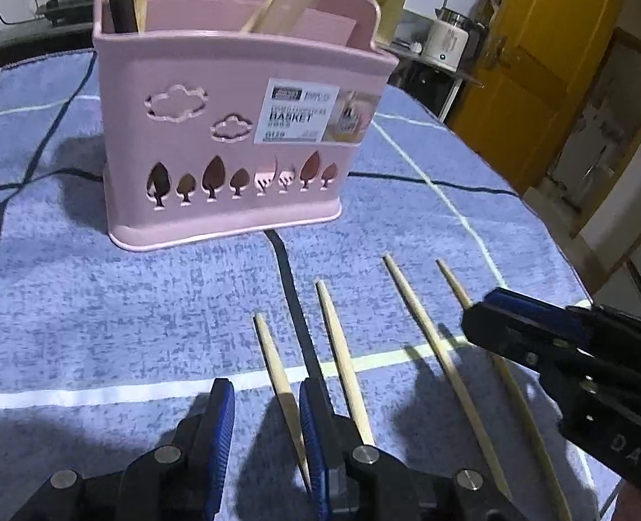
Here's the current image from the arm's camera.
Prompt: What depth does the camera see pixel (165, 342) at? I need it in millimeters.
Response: around 132 millimeters

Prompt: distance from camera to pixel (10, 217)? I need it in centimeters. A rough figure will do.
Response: around 14 centimeters

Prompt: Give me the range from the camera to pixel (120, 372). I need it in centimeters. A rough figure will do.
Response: around 12 centimeters

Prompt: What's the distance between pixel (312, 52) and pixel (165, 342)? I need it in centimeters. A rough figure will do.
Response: around 14 centimeters

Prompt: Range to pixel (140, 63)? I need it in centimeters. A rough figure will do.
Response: around 10 centimeters

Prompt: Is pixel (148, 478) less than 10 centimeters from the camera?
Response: yes

